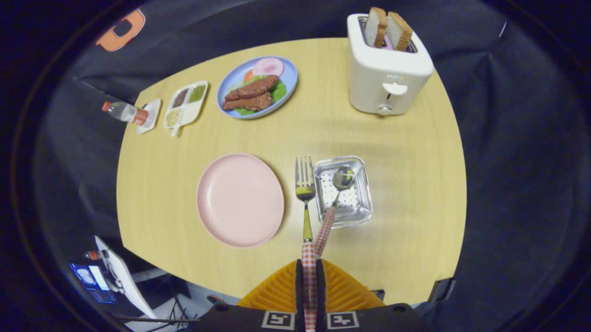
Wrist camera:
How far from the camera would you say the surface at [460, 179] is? Around 281 millimetres
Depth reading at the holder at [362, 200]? Around 301 millimetres
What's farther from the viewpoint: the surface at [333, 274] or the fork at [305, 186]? The fork at [305, 186]
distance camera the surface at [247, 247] Around 324 millimetres
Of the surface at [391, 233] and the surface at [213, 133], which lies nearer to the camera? The surface at [391, 233]
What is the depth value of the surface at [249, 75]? Around 418 millimetres
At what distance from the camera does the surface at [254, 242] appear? Around 333 millimetres
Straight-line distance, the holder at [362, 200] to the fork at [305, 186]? Around 154 millimetres
